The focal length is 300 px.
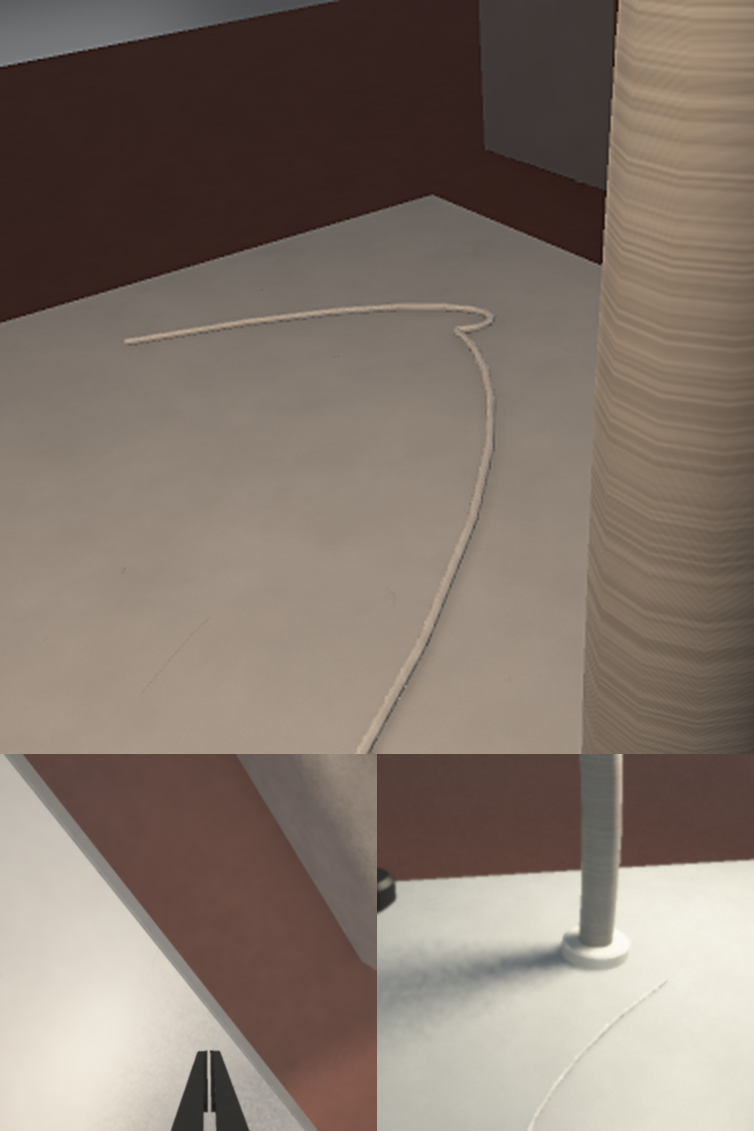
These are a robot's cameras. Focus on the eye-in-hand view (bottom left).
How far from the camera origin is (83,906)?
0.20m

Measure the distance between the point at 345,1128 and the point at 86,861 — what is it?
1.26 metres

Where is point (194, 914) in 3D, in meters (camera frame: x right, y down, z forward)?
(0.018, -0.080, 0.852)

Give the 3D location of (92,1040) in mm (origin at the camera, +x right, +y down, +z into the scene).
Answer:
(-72, 73, 232)

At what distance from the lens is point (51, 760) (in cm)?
77.0

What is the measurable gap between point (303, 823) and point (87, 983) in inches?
22.80

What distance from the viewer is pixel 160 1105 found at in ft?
0.80

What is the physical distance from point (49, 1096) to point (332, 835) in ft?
1.85

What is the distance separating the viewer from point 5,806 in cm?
19.1

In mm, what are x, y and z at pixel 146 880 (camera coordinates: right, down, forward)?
(-114, -172, 834)

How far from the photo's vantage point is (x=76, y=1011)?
226 millimetres

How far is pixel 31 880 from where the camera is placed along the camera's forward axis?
0.664 ft

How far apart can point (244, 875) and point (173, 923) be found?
243 mm

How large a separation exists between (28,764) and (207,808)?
637mm

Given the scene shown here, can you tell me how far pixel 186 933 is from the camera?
86.7 centimetres

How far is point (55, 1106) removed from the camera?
24.9 cm

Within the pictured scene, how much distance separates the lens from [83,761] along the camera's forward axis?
2.512 ft
